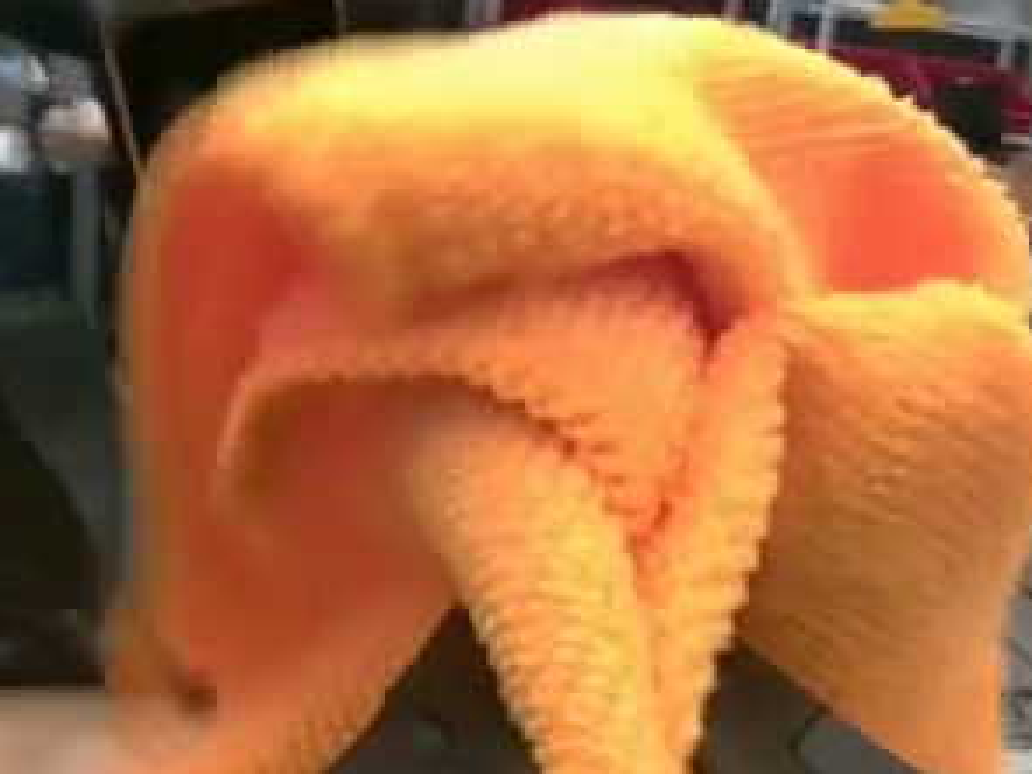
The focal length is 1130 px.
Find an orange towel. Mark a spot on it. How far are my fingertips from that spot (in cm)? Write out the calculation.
Where the fingertips would meet: at (587, 597), depth: about 10.9 cm
Orange towel: at (589, 369), depth: about 8.6 cm
Ahead = object depth - fingertip depth = 8.6 - 10.9 = -2.3 cm
Right of the fingertips: about -0.2 cm
Down from the fingertips: about -2.1 cm
Distance = sqrt(ahead^2 + right^2 + down^2) = sqrt((-2.3)^2 + (-0.2)^2 + (-2.1)^2) = 3.1 cm
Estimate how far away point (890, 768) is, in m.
0.066
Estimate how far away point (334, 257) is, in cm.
9.2
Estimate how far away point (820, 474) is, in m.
0.093
